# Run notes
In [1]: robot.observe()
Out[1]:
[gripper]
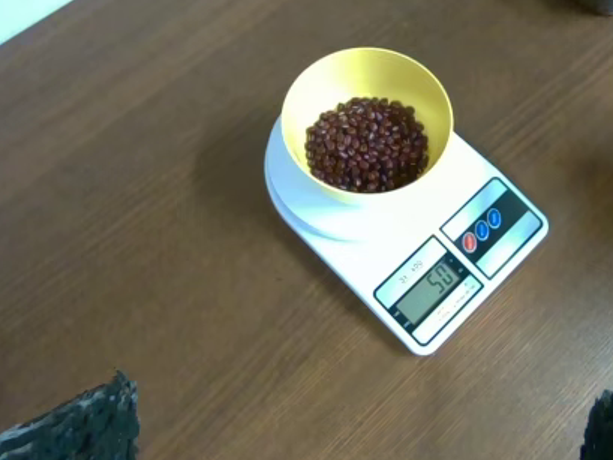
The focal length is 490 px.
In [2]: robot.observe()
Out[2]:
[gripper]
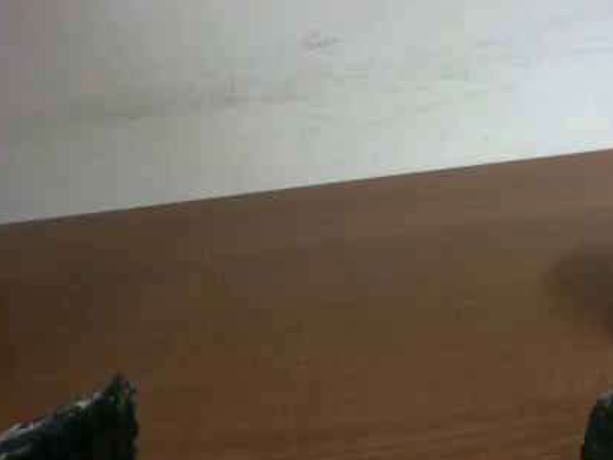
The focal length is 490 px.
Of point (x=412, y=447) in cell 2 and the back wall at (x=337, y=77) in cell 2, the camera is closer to point (x=412, y=447) in cell 2.
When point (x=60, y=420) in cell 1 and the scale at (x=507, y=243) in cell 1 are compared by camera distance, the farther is the scale at (x=507, y=243) in cell 1.
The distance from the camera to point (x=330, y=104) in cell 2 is 23 inches.
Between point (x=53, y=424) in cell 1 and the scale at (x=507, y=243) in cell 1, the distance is 14 inches.
